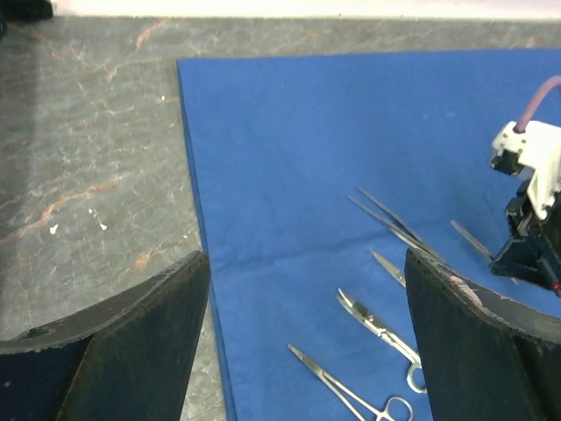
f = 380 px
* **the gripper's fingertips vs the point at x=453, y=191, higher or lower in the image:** Lower.
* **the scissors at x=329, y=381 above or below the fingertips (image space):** Below.
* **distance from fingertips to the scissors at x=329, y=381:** 0.267 m.
